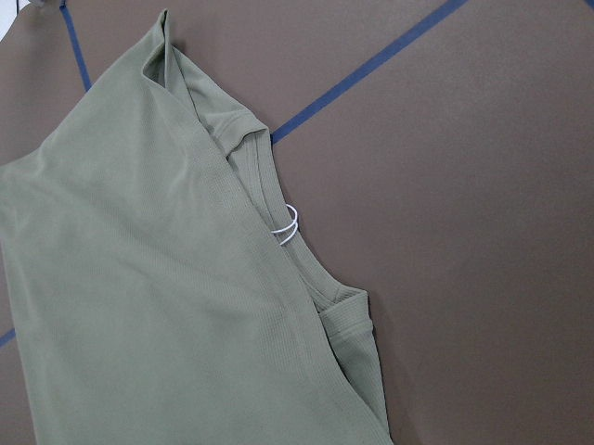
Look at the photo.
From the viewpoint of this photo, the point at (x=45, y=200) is 47.9 centimeters away.
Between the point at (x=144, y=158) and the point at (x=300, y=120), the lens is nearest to the point at (x=300, y=120).
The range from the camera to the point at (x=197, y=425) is 33.6 centimeters.
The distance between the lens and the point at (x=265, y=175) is 35.2 centimeters.
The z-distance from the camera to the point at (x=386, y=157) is 31.0 centimeters.
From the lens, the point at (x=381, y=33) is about 32.9 centimeters away.
